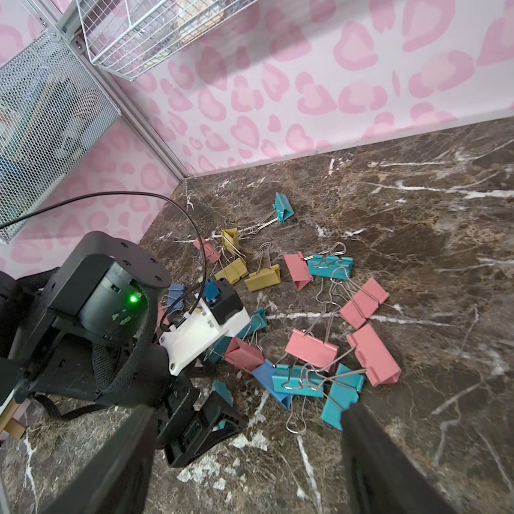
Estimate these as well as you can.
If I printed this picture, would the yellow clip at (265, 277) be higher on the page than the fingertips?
yes
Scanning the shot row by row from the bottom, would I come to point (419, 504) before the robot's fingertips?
yes
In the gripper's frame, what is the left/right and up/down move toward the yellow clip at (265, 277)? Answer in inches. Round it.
1 in right / 5 in down
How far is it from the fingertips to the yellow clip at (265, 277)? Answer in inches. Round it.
13 in
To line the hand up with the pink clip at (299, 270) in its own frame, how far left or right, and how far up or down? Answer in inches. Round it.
3 in right / 4 in down
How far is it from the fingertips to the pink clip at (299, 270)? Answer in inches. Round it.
12 in
